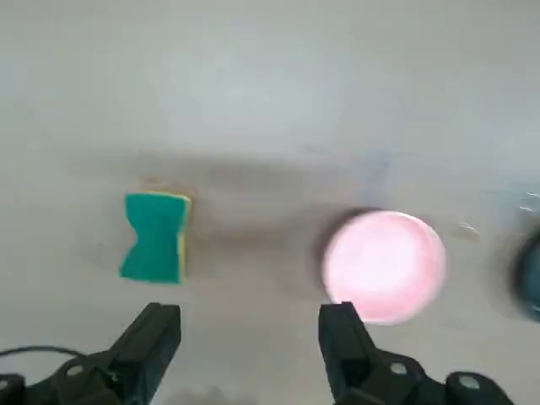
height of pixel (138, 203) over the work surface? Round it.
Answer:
Approx. 3 cm.
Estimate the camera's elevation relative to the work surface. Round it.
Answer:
Approx. 39 cm.
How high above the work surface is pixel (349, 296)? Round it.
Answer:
Approx. 3 cm.
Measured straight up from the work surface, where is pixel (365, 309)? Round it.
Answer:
Approx. 4 cm.
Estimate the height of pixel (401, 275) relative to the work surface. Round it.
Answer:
Approx. 2 cm.
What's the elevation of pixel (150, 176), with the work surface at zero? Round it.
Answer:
Approx. 0 cm.
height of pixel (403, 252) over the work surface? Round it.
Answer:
Approx. 2 cm.
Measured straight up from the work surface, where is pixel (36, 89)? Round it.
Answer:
Approx. 0 cm.
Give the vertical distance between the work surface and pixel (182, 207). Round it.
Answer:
Approx. 3 cm.
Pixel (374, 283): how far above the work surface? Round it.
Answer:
Approx. 2 cm.
